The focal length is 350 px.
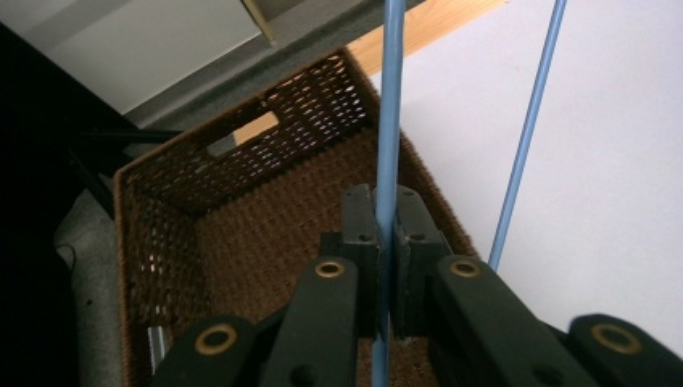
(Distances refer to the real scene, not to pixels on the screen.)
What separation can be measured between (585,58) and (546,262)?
0.754ft

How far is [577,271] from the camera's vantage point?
0.972 feet

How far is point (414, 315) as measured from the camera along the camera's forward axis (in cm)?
8.3

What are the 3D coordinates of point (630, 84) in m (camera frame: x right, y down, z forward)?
(0.288, -0.109, 0.346)

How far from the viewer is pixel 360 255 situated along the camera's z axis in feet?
0.264

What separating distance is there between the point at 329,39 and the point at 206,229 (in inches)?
46.84

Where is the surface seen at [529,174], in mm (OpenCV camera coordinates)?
(183, -18, 341)

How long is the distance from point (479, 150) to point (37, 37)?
4.493 ft

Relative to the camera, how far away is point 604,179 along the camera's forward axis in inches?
12.55

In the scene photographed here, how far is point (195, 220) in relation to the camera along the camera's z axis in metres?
0.431

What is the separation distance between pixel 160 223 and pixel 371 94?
25.6cm

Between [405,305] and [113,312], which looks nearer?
[405,305]

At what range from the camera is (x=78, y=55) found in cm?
116.2

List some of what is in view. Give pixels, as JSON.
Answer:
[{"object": "blue wire", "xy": [390, 105]}]

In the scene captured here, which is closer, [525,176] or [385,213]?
[385,213]

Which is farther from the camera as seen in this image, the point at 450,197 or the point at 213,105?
the point at 213,105

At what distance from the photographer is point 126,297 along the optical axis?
0.283m

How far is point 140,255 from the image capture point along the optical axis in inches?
12.67
